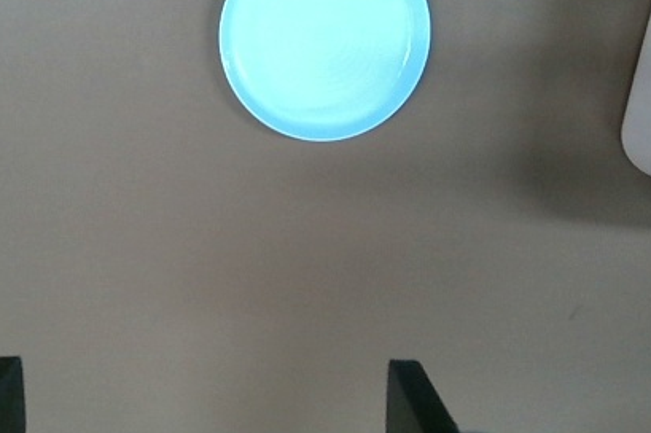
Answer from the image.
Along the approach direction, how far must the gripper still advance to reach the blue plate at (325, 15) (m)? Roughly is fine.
Approx. 0.41 m.
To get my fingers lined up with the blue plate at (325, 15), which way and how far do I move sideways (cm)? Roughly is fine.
Close to 8 cm to the right.
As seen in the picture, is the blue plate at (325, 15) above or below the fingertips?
In the picture, the blue plate at (325, 15) is above the fingertips.
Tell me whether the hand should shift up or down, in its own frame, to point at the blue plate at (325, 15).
It's up in the gripper's frame.
